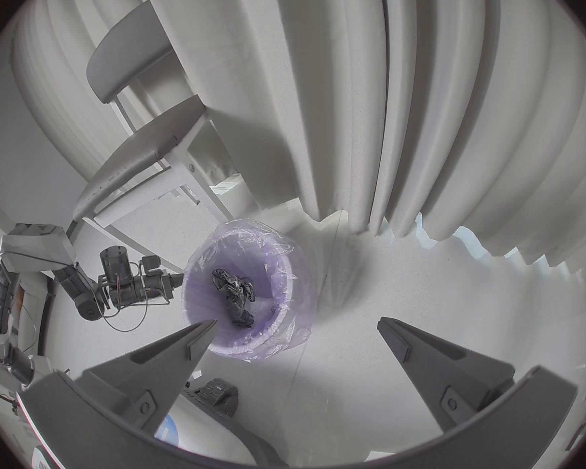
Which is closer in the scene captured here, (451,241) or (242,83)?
(242,83)

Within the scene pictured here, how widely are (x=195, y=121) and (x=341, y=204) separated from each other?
0.457 m

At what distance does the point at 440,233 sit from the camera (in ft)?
1.420

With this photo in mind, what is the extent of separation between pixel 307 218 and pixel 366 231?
0.681 ft

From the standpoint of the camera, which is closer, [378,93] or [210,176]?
[378,93]

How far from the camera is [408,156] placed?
1.001 ft

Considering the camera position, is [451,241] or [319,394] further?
[451,241]

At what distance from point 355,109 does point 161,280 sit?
1.603ft

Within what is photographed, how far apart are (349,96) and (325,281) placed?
0.458 metres

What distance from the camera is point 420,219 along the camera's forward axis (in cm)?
52.3

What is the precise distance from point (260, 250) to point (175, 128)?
0.874 feet

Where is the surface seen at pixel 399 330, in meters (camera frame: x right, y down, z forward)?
(0.053, 0.047, 0.071)

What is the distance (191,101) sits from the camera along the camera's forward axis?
13.25 inches

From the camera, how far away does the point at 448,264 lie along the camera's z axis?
1.393 feet

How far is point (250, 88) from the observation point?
12.22 inches

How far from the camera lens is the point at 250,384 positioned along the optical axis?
0.380 m

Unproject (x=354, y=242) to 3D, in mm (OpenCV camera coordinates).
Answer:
(195, 26, 537)

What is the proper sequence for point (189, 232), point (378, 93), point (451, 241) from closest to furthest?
point (378, 93), point (451, 241), point (189, 232)

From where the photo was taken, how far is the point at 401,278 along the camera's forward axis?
0.448 metres

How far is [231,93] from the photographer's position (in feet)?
1.008

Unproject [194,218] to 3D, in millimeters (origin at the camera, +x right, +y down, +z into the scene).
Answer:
(-465, -78, 760)

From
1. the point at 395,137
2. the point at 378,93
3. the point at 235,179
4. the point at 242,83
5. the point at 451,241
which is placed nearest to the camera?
the point at 378,93

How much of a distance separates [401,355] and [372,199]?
0.391 m
